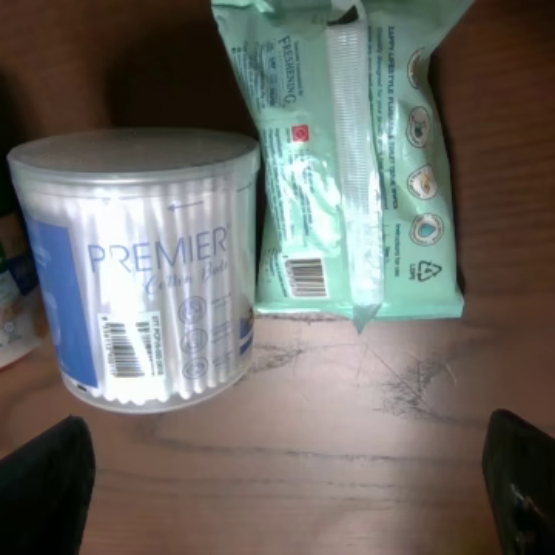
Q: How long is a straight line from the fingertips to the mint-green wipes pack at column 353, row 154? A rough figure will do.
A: Approximately 0.10 metres
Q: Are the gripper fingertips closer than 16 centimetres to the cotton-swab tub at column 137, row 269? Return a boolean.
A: True
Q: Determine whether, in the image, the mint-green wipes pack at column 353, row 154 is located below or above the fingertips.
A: Above
